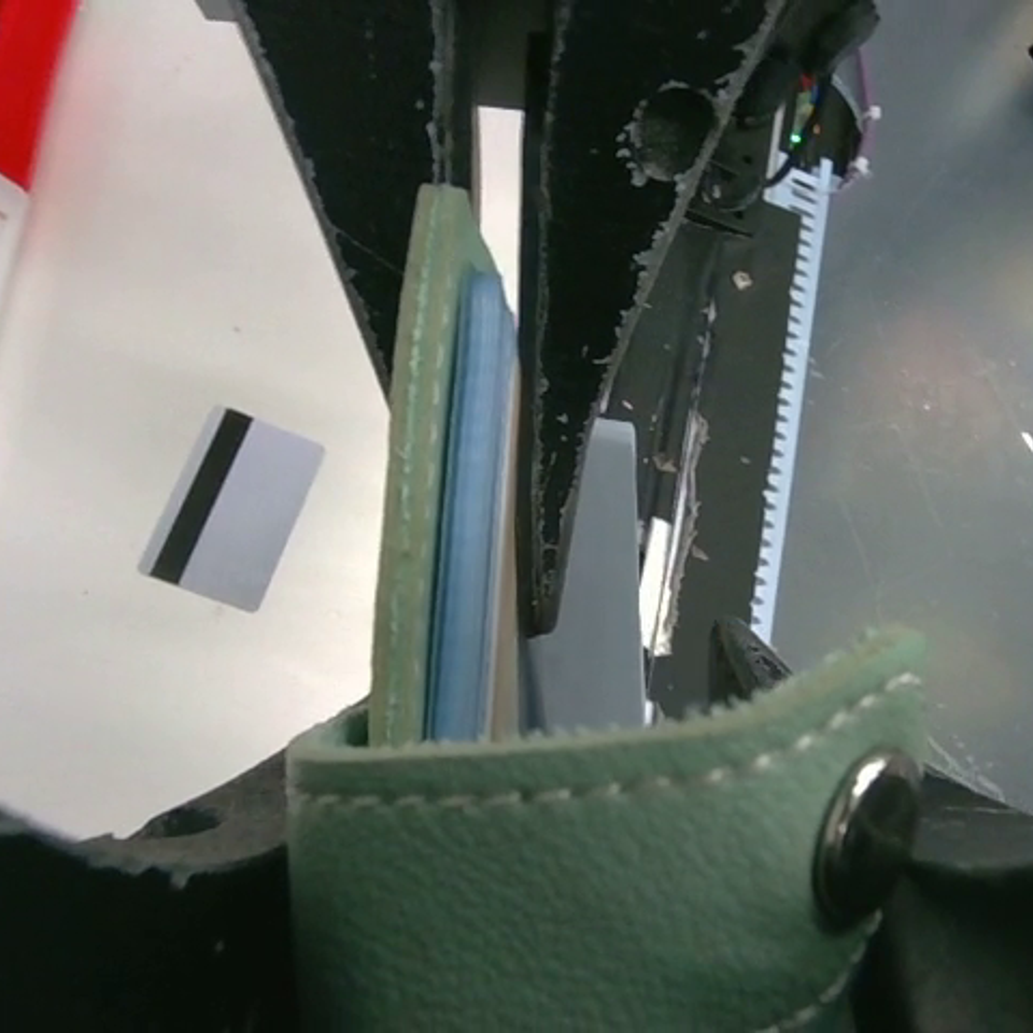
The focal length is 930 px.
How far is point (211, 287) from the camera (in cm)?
44.3
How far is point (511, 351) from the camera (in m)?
0.086
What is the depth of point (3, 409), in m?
0.399
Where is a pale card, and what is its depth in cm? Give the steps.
Position in the image: (233, 511)
Edge pixels: (196, 593), (269, 423)
Span in pixels = sqrt((269 - 196)^2 + (593 - 423)^2) = 185 px
Actual span: about 8.5 cm
Depth = focal length * actual span / span in pixels = 930 * 8.5 / 185 = 42.7 cm
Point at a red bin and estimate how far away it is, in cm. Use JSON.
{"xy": [5, 89], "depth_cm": 38.8}
